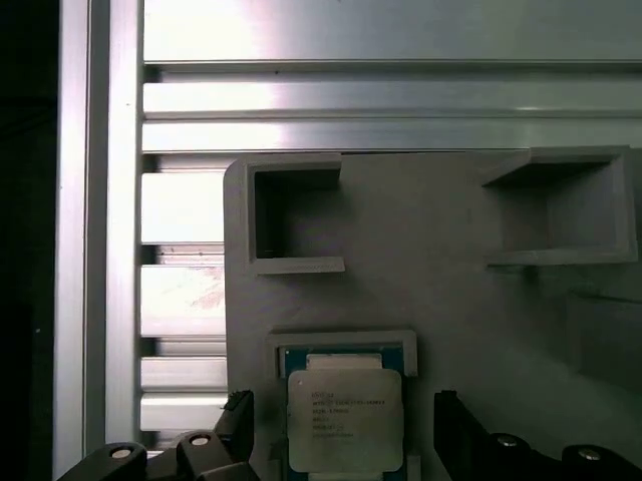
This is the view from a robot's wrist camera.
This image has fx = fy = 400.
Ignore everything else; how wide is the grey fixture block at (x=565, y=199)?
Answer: around 4.6cm
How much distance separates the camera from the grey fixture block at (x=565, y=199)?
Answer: around 15.1cm
